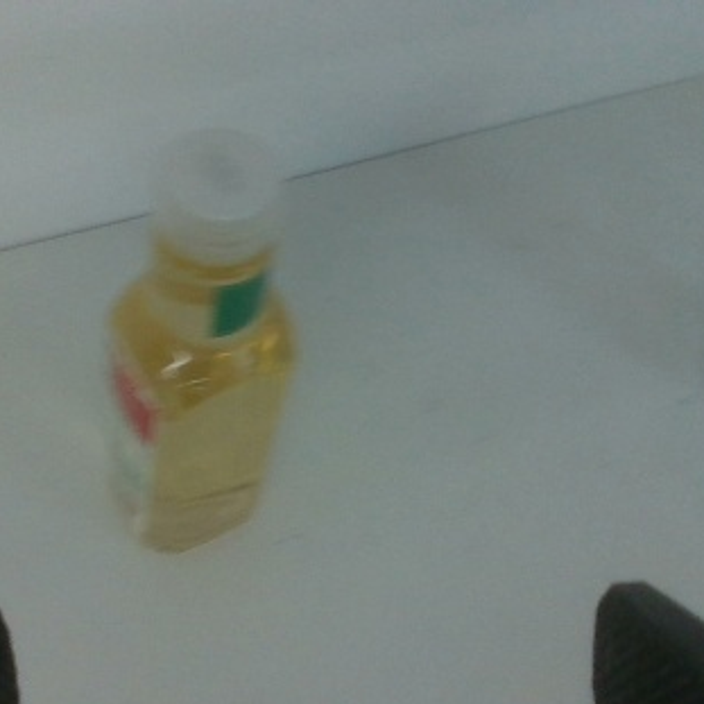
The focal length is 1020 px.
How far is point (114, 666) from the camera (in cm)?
43.4
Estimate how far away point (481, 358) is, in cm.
55.0
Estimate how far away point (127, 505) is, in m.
0.45
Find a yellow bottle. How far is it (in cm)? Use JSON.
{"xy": [198, 361], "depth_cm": 35.0}
